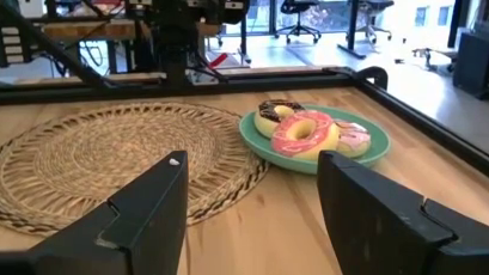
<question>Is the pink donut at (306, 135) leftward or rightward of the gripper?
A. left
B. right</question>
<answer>B</answer>
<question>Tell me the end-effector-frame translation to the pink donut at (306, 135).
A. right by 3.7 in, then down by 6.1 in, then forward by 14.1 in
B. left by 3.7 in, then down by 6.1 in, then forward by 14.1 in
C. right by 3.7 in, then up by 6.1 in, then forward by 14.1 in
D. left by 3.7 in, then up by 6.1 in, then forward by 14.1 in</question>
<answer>A</answer>
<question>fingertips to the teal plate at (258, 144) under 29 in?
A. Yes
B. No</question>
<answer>A</answer>
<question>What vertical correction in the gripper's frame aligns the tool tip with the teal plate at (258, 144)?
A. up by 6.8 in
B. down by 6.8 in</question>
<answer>B</answer>
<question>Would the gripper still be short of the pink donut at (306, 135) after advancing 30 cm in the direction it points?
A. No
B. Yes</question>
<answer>B</answer>
